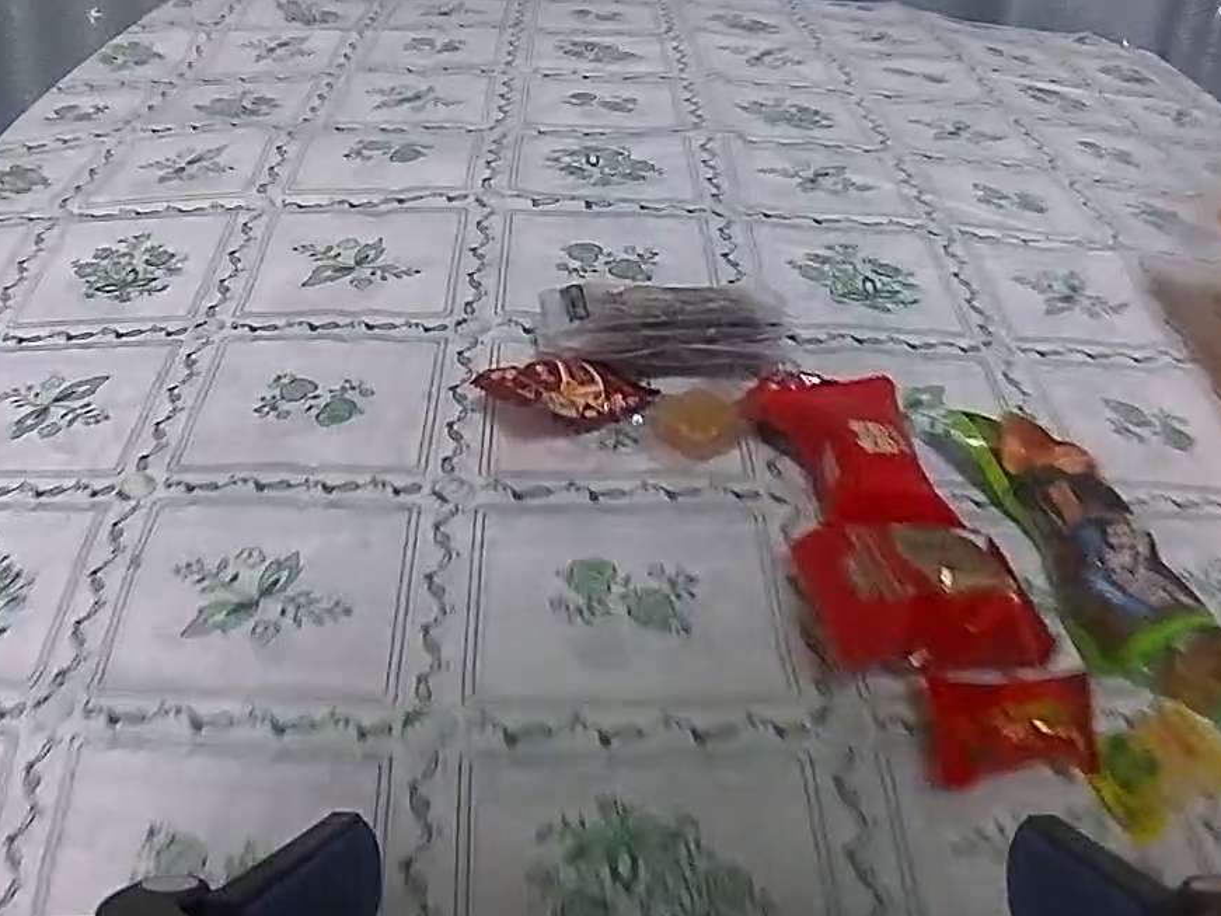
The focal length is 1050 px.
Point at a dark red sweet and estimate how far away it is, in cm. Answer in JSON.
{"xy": [564, 385], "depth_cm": 32.1}
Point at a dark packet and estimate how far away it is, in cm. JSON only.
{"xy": [669, 321], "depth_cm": 34.3}
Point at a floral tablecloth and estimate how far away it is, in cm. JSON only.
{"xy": [161, 582], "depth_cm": 26.9}
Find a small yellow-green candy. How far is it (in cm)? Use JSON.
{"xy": [1164, 766], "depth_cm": 25.6}
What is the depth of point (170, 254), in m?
0.38
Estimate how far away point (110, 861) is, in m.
0.21
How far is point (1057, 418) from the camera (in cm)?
36.9
